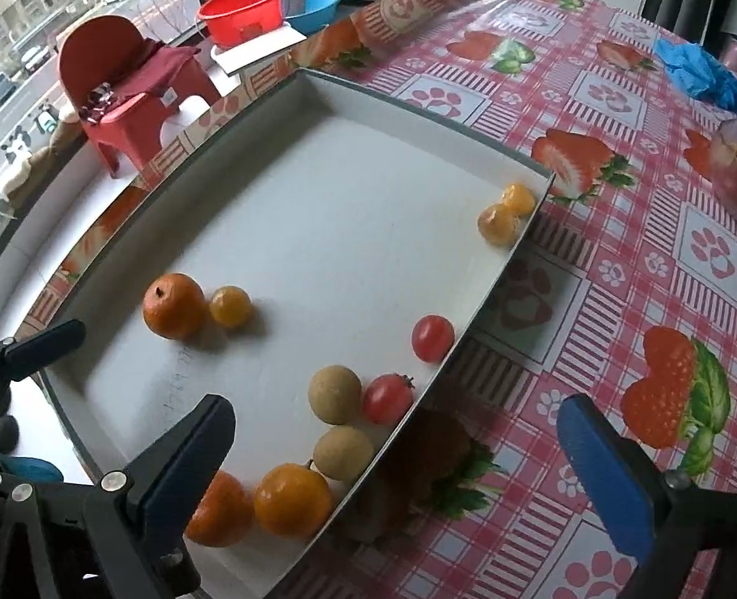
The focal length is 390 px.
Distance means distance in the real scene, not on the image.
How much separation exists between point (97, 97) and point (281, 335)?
1.21 m

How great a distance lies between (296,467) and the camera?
0.524 ft

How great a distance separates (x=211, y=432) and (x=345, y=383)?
0.09 m

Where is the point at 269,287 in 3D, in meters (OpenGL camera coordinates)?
(-0.059, 0.007, -0.224)

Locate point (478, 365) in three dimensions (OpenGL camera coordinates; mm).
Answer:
(58, -35, -197)

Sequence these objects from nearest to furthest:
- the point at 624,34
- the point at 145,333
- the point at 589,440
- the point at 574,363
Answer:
the point at 589,440
the point at 574,363
the point at 145,333
the point at 624,34

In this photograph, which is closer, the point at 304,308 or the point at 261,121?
the point at 304,308

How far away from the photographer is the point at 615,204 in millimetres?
229

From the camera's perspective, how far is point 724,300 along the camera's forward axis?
18.7cm

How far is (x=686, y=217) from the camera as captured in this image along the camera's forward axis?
0.22 meters

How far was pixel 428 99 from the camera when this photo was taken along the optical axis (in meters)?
0.29

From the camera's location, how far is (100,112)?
82.3 centimetres

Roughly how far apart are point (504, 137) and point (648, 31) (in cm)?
40.8

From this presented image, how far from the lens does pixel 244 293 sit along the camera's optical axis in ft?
0.68

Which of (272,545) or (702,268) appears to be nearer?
(272,545)

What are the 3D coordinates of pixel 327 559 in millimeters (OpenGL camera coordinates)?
(-23, -132, -162)

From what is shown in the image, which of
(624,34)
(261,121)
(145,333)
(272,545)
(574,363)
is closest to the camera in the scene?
(272,545)

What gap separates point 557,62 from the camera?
0.31 meters

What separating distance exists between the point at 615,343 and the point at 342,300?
0.531 ft

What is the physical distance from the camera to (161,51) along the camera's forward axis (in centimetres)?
91.0

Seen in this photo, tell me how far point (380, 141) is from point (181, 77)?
0.98 meters

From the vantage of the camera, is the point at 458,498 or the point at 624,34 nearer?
the point at 458,498

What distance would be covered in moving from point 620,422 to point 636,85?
0.35 m
